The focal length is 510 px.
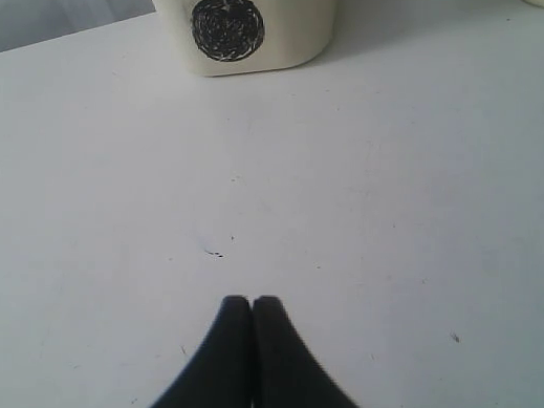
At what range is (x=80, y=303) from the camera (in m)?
0.32

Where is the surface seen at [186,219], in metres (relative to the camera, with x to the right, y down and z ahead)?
(-0.060, 0.011, 0.355)

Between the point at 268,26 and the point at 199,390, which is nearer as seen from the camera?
the point at 199,390

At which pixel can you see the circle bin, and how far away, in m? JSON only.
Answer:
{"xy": [246, 19], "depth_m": 0.446}

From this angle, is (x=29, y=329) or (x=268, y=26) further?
(x=268, y=26)

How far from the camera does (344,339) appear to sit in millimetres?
263

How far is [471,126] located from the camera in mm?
370

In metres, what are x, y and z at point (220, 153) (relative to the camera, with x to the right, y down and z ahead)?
(-0.041, -0.040, 0.408)

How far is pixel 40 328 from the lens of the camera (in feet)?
1.01

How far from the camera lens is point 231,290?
0.30 metres

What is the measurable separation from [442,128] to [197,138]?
0.19 meters

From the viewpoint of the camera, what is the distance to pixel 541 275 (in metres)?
0.27

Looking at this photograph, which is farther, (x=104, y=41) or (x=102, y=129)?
(x=104, y=41)

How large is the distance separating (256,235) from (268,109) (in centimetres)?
15.1

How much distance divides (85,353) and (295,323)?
120 millimetres

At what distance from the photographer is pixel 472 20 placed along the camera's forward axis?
47.9 cm

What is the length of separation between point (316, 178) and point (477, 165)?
103 millimetres

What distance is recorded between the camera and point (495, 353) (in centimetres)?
24.4
